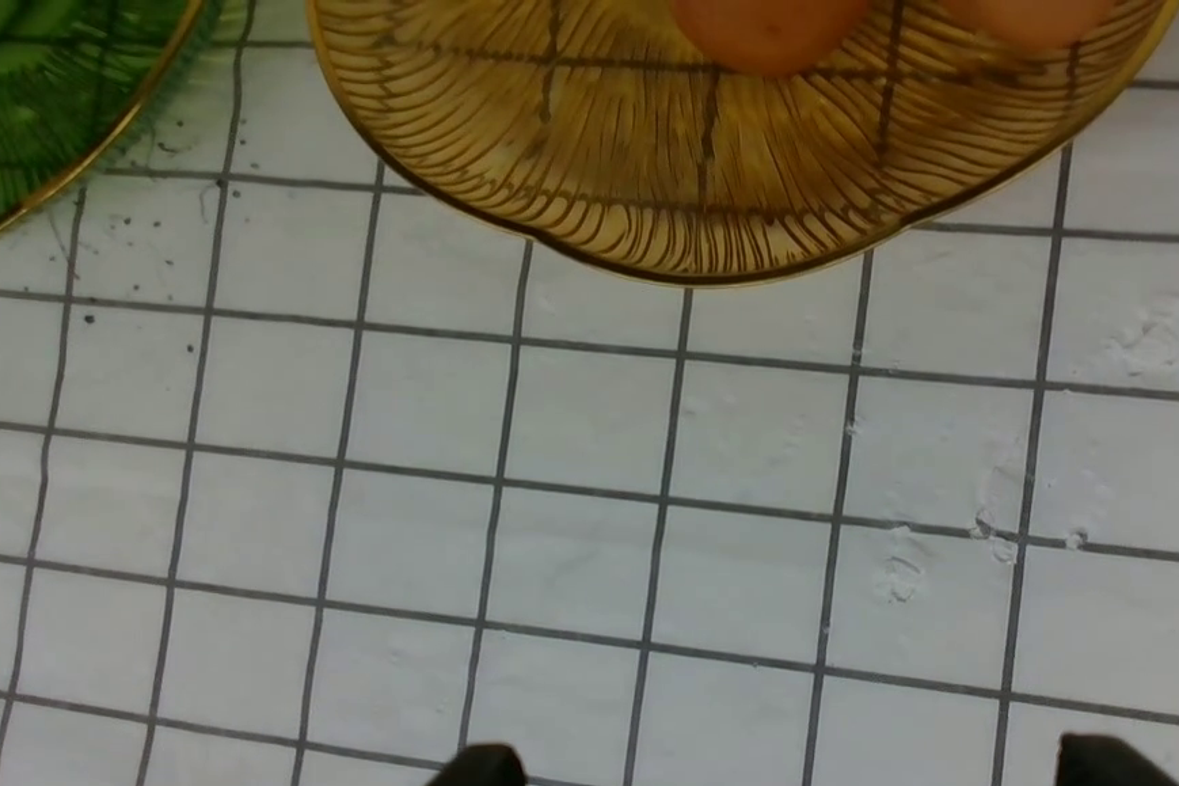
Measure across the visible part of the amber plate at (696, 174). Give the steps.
Actual size ≈ 17.4 cm
Opposite edges: (369, 142), (1067, 142)
Size in pixels = 1067 − 369 = 698 px
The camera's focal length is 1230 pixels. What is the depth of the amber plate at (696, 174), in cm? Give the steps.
Distance from the camera = focal length × actual size ÷ size in pixels = 1230 × 17.4 ÷ 698 = 30.7 cm
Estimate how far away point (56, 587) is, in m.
0.37
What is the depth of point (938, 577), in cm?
31.9
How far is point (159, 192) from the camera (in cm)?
37.2
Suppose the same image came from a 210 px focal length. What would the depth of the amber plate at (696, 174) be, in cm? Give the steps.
Distance from the camera = focal length × actual size ÷ size in pixels = 210 × 17.4 ÷ 698 = 5.2 cm
